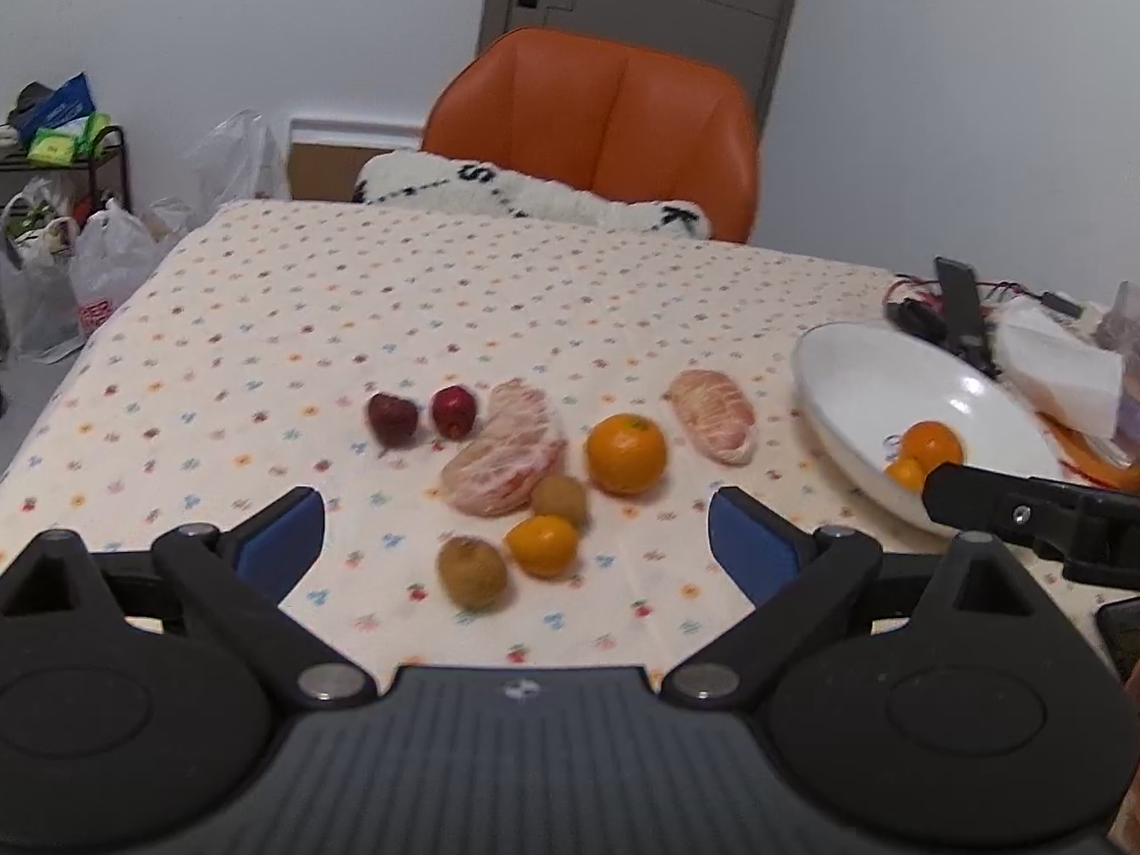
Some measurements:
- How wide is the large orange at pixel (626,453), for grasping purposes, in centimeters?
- Approximately 3.8 cm.
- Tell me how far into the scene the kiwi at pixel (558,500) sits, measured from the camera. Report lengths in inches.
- Its depth is about 10.0 in.
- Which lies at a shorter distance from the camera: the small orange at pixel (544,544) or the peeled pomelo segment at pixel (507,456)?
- The small orange, by the look of it.
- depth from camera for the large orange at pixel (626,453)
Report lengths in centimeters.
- Somewhere near 27.8 cm.
